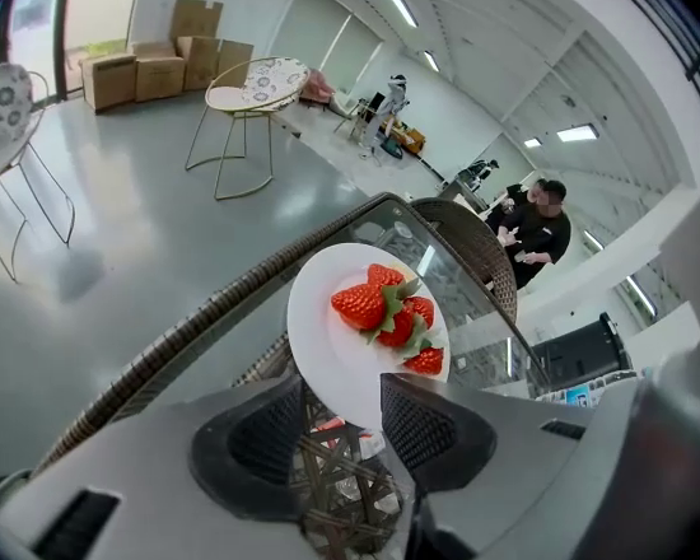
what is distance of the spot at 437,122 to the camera Approximately 430.6 centimeters.
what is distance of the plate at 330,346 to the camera Approximately 13.5 centimeters.
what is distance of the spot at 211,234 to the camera Approximately 76.2 centimeters.
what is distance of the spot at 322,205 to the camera Approximately 126.0 centimeters.
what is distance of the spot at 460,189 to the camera Approximately 286.3 centimeters.
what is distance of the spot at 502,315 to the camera Approximately 30.9 centimeters.
